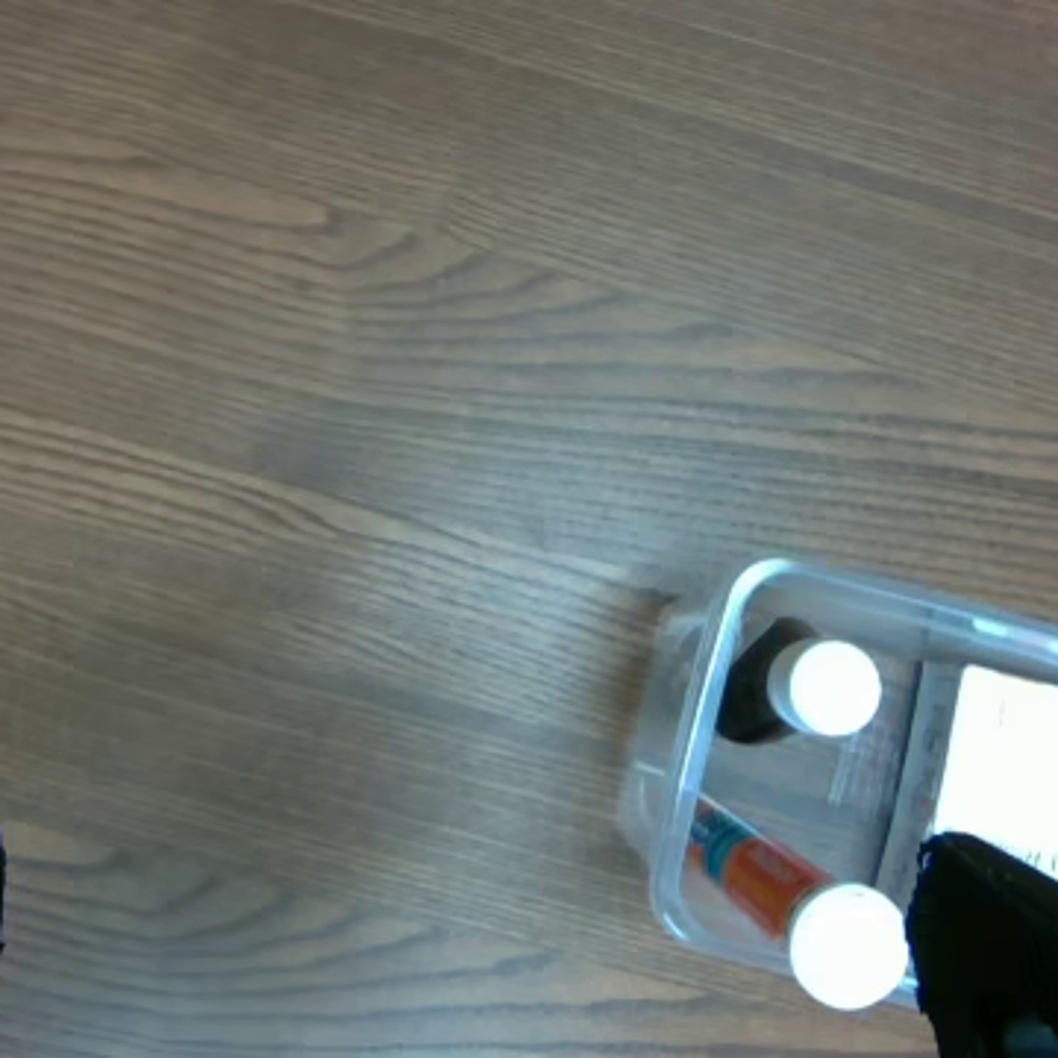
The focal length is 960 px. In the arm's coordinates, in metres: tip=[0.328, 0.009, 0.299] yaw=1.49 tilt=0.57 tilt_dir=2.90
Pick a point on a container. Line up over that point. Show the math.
Container: pixel (812, 789)
Spot straight below the gripper: (377, 685)
Gap right in the image ≈ 0.188 m
Gap up in the image ≈ -0.044 m
Image right, in the arm's axes = (cos(yaw), sin(yaw)) = (cos(1.49), sin(1.49)) = (0.081, 0.997)
Image up, in the arm's axes = (-sin(yaw), cos(yaw)) = (-0.997, 0.081)
Move = gap right × image right + gap up × image up = 0.188 × (0.081, 0.997) + (-0.044) × (-0.997, 0.081) = (0.059, 0.184) m
Target = tip + move = (0.328, 0.009) + (0.059, 0.184) = (0.387, 0.193) m
Distance to move = √(0.059² + 0.184²) = 0.193 m
Lined up already (within 0.02 m)? 0.193 ≥ 0.02, so no
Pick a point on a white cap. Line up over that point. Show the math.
White cap: pixel (824, 677)
Spot straight below the gripper: (377, 685)
Gap right in the image ≈ 0.136 m
Gap up in the image ≈ 0.010 m
Image right, in the arm's axes = (cos(yaw), sin(yaw)) = (cos(1.49), sin(1.49)) = (0.081, 0.997)
Image up, in the arm's axes = (-sin(yaw), cos(yaw)) = (-0.997, 0.081)
Move = gap right × image right + gap up × image up = 0.136 × (0.081, 0.997) + 0.010 × (-0.997, 0.081) = (0.001, 0.136) m
Target = tip + move = (0.328, 0.009) + (0.001, 0.136) = (0.329, 0.145) m
Distance to move = √(0.001² + 0.136²) = 0.136 m
Lined up already (within 0.02 m)? 0.136 ≥ 0.02, so no
